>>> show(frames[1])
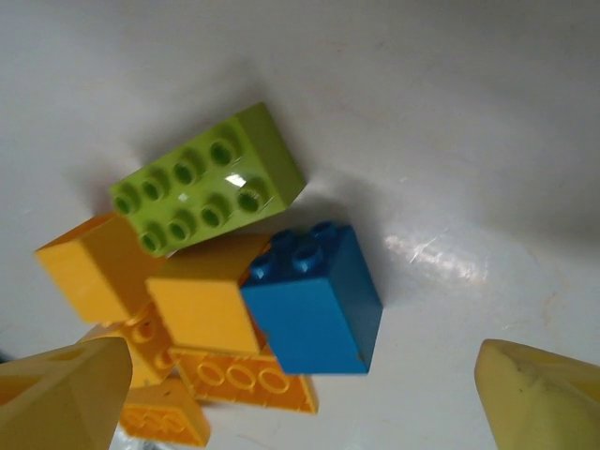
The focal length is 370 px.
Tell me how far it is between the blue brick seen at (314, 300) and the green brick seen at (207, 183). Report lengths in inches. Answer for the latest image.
Approx. 1.9 inches.
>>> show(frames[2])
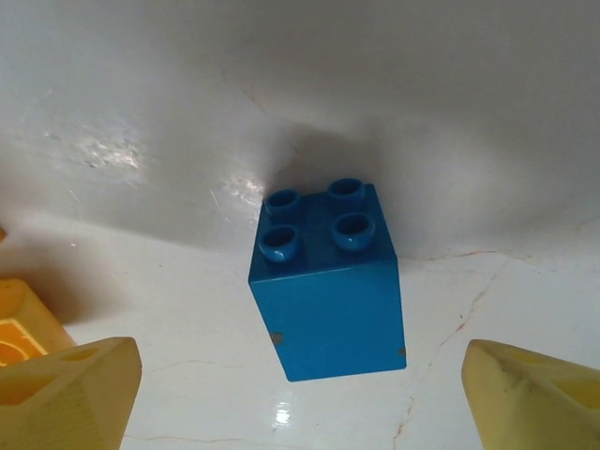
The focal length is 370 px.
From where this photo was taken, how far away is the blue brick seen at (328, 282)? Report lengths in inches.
Approx. 3.2 inches.
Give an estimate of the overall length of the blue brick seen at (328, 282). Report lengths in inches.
Approx. 2.0 inches.
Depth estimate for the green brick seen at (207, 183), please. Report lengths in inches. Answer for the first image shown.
Approx. 4.5 inches.
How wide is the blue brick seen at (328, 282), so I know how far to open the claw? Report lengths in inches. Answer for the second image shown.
Approx. 1.3 inches.
